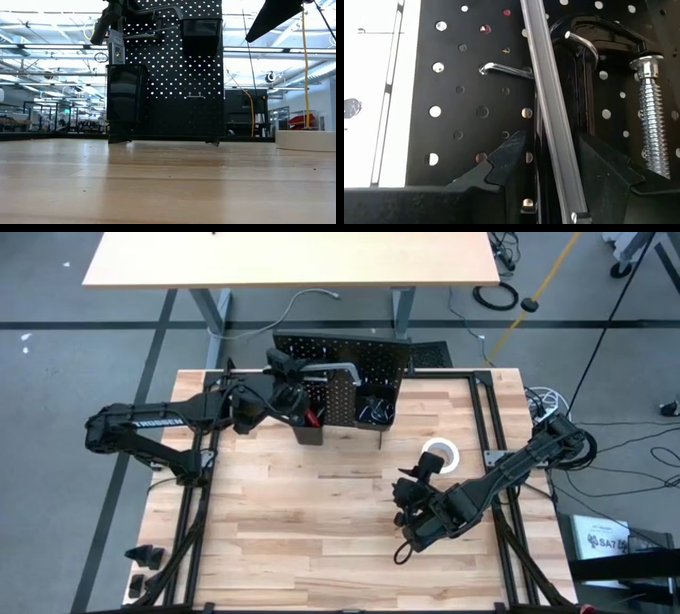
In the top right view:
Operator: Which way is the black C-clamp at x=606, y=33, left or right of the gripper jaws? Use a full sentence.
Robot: For alignment with the black C-clamp at x=606, y=33, the direction of travel is right.
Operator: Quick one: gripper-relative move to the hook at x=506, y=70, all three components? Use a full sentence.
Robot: Reaching the hook at x=506, y=70 means the fingers travel 0.03 metres left, 0.03 metres up and 0.03 metres forward.
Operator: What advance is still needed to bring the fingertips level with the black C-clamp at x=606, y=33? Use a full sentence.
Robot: Along the tool axis, the black C-clamp at x=606, y=33 sits beyond the tool tip by 0.04 metres.
